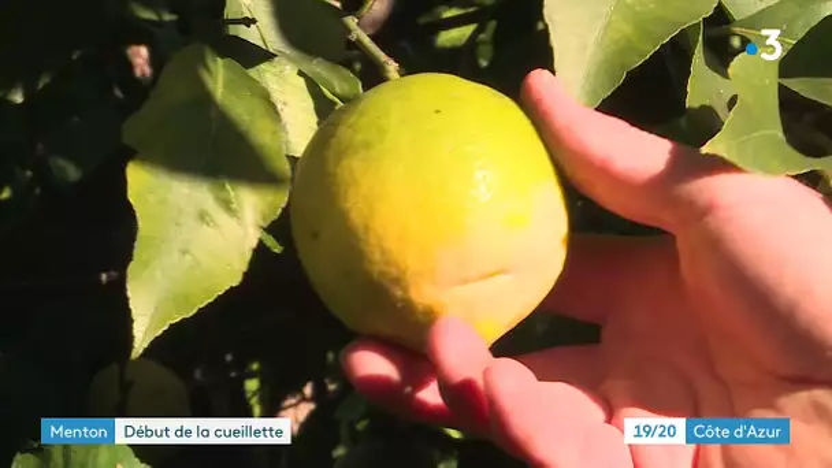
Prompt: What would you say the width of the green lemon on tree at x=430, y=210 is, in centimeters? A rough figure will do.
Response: 8 centimeters

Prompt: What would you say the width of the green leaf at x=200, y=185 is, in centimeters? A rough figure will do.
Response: 4 centimeters

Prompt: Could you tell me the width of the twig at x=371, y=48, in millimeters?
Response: 4 millimeters

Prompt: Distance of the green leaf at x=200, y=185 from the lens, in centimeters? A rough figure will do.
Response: 47 centimeters

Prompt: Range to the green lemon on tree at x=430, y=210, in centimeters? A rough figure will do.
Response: 47 centimeters

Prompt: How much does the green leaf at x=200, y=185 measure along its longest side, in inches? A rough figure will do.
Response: 3 inches

